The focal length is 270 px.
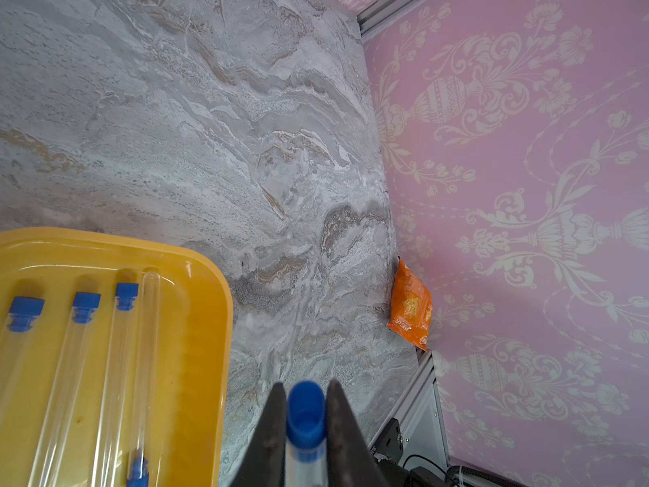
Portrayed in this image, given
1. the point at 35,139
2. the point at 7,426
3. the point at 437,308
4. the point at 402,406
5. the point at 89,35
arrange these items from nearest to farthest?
the point at 7,426, the point at 35,139, the point at 89,35, the point at 402,406, the point at 437,308

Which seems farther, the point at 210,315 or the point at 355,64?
the point at 355,64

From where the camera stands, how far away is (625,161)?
44.0 cm

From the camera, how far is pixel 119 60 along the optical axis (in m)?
0.227

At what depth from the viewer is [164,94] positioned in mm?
254

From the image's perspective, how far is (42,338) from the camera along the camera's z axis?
0.579 feet

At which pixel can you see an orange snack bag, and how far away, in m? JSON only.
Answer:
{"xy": [411, 308], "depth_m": 0.533}

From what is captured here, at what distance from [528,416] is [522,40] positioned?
67.2 centimetres

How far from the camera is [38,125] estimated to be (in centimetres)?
18.5

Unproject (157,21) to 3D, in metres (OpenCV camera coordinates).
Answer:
(-0.164, -0.204, 0.254)

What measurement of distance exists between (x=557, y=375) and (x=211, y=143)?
710mm

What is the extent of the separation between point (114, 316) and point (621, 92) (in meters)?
0.692

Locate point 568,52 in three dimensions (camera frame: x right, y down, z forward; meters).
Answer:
(0.380, -0.281, 0.449)

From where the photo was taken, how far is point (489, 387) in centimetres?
63.6

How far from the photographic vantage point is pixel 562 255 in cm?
50.9

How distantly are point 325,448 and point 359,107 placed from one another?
539mm

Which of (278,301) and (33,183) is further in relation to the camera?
(278,301)

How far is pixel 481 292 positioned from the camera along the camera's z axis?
0.602 metres
